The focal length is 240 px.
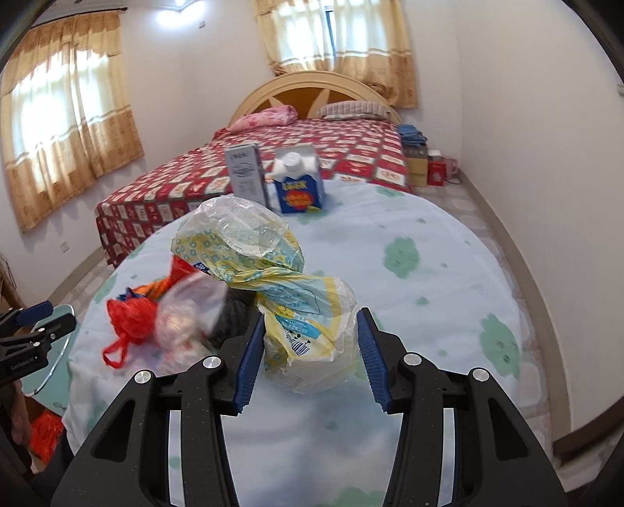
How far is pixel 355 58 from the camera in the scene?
1.781 meters

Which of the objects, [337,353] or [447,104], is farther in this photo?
[447,104]

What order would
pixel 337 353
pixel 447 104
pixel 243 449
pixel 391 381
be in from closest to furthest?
pixel 391 381
pixel 337 353
pixel 243 449
pixel 447 104

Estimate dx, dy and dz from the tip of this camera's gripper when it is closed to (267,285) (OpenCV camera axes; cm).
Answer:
(-2.4, -2.0, 0.5)

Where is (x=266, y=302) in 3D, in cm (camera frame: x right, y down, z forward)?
(-2.3, 2.6, 13.3)

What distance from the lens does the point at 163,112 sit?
6.867ft

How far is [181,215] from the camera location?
2.573 feet

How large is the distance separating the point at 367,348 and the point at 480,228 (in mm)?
1716

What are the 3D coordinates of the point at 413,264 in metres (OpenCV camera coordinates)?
(0.123, 0.010, 0.263)

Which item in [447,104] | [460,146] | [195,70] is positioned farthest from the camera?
[195,70]

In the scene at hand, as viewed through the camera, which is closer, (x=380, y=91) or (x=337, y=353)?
(x=337, y=353)

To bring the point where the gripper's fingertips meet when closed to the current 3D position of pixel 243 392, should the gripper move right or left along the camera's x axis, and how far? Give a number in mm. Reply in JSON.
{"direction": "left", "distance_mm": 23}

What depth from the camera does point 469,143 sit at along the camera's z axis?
1702mm

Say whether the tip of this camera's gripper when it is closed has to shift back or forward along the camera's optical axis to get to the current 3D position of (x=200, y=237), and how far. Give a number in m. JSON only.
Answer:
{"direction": "forward", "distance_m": 0.022}

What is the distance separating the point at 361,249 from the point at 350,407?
0.655ft

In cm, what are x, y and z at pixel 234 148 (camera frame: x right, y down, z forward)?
(-12.3, -18.1, 36.1)

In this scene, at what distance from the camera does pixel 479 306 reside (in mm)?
191

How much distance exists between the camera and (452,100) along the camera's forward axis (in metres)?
1.699

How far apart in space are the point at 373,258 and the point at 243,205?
180 millimetres

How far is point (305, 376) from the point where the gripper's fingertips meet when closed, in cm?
3.1

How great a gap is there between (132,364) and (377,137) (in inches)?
50.88

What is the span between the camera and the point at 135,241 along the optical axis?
105.0 centimetres

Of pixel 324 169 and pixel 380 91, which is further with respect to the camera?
pixel 380 91

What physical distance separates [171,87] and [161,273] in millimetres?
3091

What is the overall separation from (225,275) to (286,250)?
0.041 metres

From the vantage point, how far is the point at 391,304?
0.223m

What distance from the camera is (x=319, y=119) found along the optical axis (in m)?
2.197
